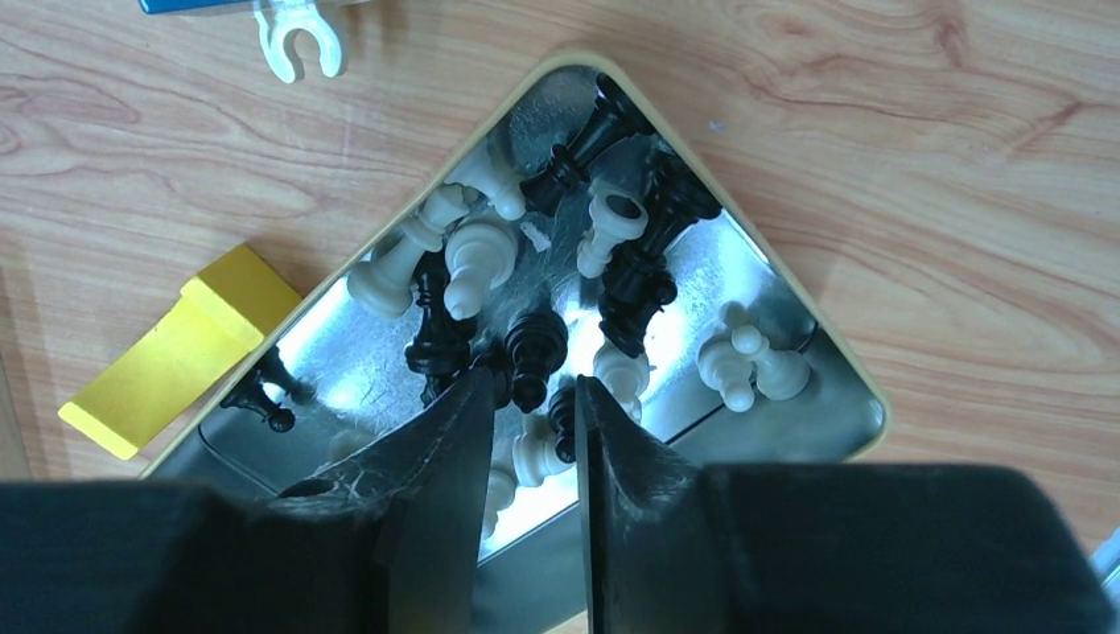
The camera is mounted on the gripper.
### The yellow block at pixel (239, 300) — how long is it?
close to 3 inches

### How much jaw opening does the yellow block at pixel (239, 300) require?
I'd say 1 inch.

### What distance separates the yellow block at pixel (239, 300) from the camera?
It's about 6 inches away.

